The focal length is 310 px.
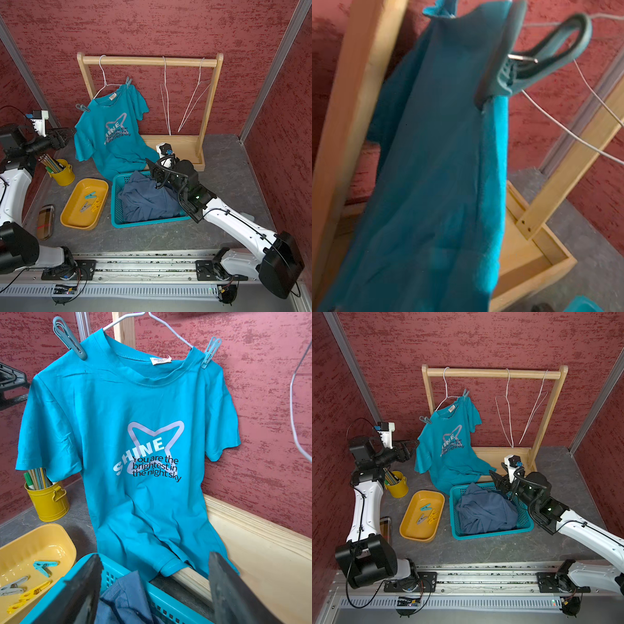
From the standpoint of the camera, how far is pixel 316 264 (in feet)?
1.023

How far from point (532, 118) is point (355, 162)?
642mm

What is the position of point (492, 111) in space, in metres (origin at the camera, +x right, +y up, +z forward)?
(0.010, 0.017, 0.130)

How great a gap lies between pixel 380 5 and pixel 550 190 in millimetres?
589

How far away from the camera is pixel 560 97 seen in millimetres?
851

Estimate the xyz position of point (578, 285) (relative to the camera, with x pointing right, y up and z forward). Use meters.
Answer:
(0.243, -0.269, 0.731)

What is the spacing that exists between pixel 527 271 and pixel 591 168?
45.1cm

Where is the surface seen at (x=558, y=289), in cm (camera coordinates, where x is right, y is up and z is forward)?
(18.8, -26.5, 69.1)

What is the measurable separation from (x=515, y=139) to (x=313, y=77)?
568 mm

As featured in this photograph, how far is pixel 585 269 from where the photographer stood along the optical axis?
785mm

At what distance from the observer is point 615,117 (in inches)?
23.60

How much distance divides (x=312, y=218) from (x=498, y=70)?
0.845 ft

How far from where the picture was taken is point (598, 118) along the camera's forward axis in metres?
0.619

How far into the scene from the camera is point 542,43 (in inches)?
4.81

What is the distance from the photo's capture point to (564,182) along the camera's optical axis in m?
0.679

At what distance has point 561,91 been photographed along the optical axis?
0.825 meters

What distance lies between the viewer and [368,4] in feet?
0.634
